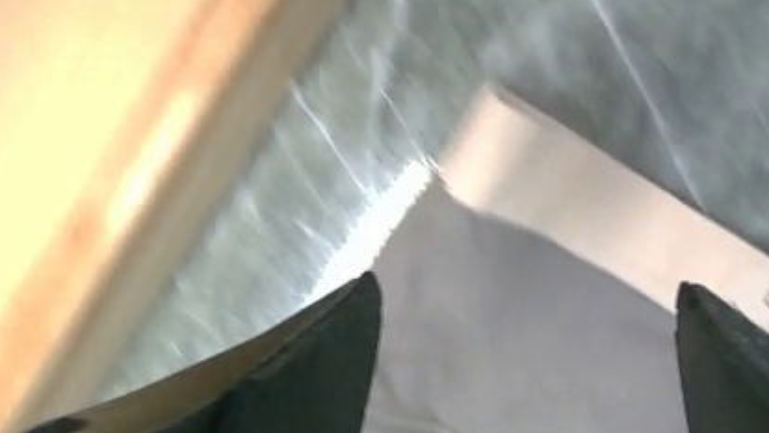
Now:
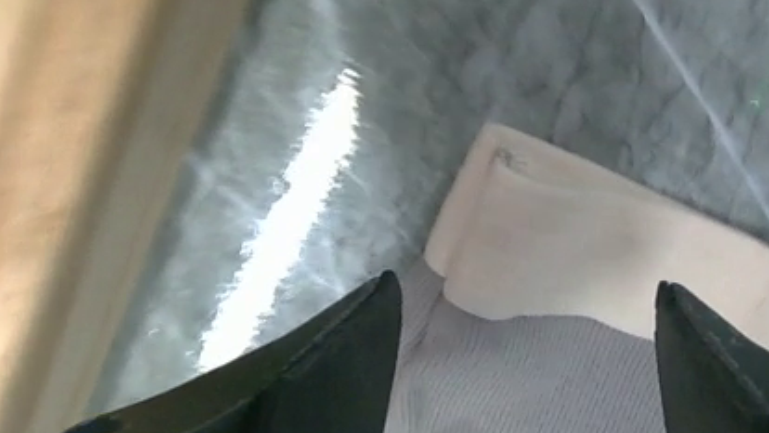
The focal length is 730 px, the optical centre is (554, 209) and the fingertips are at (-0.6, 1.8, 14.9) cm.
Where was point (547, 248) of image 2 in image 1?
[525, 181]
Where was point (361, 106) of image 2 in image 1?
[410, 64]
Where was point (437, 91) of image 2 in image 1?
[461, 60]
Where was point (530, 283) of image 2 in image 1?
[513, 205]
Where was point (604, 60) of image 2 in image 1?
[577, 55]
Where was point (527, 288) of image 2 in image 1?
[510, 208]
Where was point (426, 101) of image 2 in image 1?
[453, 65]
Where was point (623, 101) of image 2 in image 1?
[588, 85]
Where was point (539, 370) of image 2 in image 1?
[508, 273]
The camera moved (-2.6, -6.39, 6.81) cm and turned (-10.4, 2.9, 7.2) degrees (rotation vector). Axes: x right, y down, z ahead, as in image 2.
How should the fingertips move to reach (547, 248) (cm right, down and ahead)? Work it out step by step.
In image 1: (525, 181)
Lens distortion: small
Without the rotation = (525, 181) rotated by (10.4, -2.9, -7.2) degrees = (475, 52)
Shift in y = 52 − 248 = -196 px
Pixels from centre = 52 − 209 = -157 px
Depth = (focal length × move down − pixels from centre × move ahead) / shift = (730 × (-6.39) − (-157) × 6.81) / (-196) = (-4664.7 − (-1069.17)) / (-196) = -3595.53 / (-196) = 18.3 cm
Right of the camera = (x − centre x) × depth / focal length = (547 − 554) × 18.3 / 730 = -0.2 cm
Down from the camera = (y − centre y) × depth / focal length = (248 − 209) × 18.3 / 730 = 1.0 cm
From the fingertips = (right, down, depth) − fingertips = (-0.2, 1.0, 18.3) − (-0.6, 1.8, 14.9) = (0.4, -0.8, 3.4) cm
Between the fingers? no
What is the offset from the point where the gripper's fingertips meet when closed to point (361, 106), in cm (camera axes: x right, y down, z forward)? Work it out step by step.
In image 1: (410, 64)
Lens distortion: small
Without the rotation = (410, 64) rotated by (10.4, -2.9, -7.2) degrees = (336, -60)
Shift in y = -60 − 106 = -166 px
Pixels from centre = -60 − 209 = -269 px
Depth = (focal length × move down − pixels from centre × move ahead) / shift = (730 × (-6.39) − (-269) × 6.81) / (-166) = (-4664.7 − (-1831.89)) / (-166) = -2832.81 / (-166) = 17.1 cm
Right of the camera = (x − centre x) × depth / focal length = (361 − 554) × 17.1 / 730 = -4.5 cm
Down from the camera = (y − centre y) × depth / focal length = (106 − 209) × 17.1 / 730 = -2.4 cm
From the fingertips = (right, down, depth) − fingertips = (-4.5, -2.4, 17.1) − (-0.6, 1.8, 14.9) = (-3.9, -4.2, 2.2) cm
Between the fingers? no
